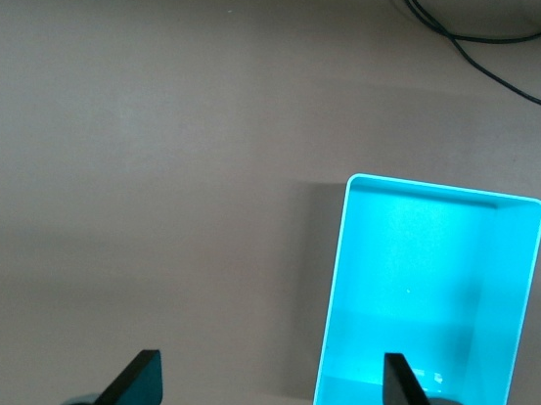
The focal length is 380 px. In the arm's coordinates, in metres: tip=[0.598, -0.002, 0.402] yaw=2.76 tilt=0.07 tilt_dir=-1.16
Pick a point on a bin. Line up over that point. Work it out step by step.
Bin: pixel (431, 299)
Where the gripper would land: (305, 245)
Gap right in the image ≈ 0.184 m
Gap up in the image ≈ -0.082 m
Image right, in the arm's axes = (cos(yaw), sin(yaw)) = (cos(2.76), sin(2.76)) = (-0.928, 0.372)
Image up, in the arm's axes = (-sin(yaw), cos(yaw)) = (-0.372, -0.928)
Move = gap right × image right + gap up × image up = 0.184 × (-0.928, 0.372) + (-0.082) × (-0.372, -0.928) = (-0.140, 0.145) m
Target = tip + move = (0.598, -0.002) + (-0.140, 0.145) = (0.458, 0.143) m
Length of the move = √((-0.140)² + 0.145²) = 0.202 m
Lined up to begin with (within 0.02 m)? 0.202 ≥ 0.02, so no
